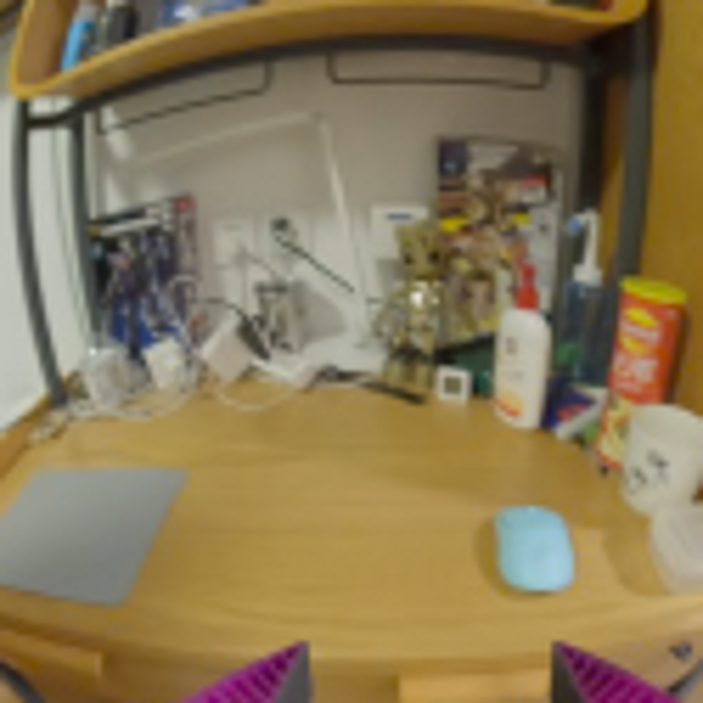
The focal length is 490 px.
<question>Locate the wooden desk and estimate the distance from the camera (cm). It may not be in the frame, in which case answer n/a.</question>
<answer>300,537, 43 centimetres</answer>
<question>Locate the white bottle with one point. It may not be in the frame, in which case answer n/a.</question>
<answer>520,362</answer>
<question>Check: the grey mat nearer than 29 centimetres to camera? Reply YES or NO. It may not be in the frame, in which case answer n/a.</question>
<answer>NO</answer>
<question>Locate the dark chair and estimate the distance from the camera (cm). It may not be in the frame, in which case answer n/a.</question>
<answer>n/a</answer>
